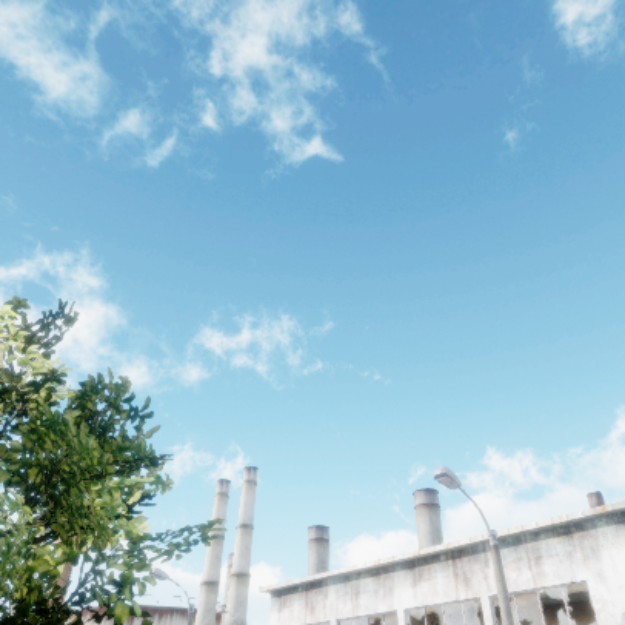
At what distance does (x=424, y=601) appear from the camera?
1881 cm

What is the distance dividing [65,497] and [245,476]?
69.0 meters

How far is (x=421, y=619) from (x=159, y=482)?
33227 mm

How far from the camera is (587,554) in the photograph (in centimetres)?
1513

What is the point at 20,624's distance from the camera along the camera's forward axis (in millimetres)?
4905

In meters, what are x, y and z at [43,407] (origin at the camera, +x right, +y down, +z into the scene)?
(-2.78, 1.05, 5.36)

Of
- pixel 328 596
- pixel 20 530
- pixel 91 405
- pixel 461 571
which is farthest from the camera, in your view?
pixel 328 596

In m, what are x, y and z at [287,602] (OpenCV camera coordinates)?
(-1.26, 15.37, 24.61)

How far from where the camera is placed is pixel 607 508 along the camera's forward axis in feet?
49.2

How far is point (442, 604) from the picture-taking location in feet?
60.1

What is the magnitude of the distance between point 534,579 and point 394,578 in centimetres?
651

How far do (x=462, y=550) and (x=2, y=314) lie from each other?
18.6 m

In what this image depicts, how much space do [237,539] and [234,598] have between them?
23.6 feet

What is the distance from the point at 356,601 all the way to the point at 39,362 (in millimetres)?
20438

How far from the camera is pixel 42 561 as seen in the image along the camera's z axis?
14.9 ft

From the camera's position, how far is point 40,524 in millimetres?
5444

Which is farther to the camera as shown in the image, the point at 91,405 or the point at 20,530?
the point at 91,405

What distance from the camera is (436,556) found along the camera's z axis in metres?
19.3

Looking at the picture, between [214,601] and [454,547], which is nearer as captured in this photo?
[454,547]

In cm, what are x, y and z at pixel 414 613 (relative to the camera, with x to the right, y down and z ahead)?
(494, 1454, 2188)

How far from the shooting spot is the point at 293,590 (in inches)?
972

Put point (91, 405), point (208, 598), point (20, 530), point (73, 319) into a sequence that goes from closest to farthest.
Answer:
point (20, 530) → point (91, 405) → point (73, 319) → point (208, 598)
